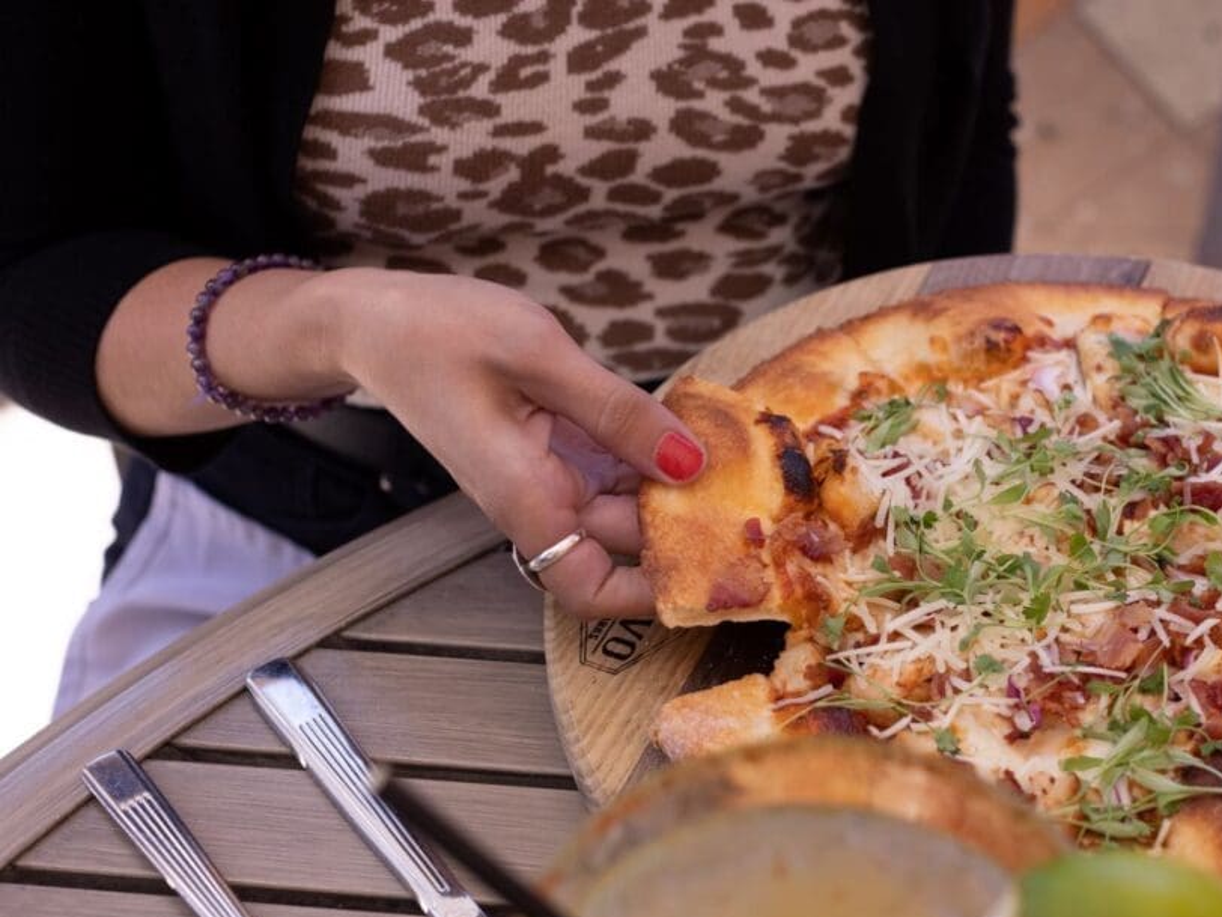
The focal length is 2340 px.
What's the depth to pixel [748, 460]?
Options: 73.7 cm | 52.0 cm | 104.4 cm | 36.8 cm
73.7 cm

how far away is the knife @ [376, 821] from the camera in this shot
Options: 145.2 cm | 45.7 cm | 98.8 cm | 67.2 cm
67.2 cm

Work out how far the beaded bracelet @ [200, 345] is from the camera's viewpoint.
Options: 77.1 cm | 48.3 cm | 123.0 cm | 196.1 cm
77.1 cm

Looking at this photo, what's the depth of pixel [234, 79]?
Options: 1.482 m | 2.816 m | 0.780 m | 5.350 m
0.780 m

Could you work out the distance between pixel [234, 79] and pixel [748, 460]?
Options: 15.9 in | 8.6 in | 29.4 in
8.6 in

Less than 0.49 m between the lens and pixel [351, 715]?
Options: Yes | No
No

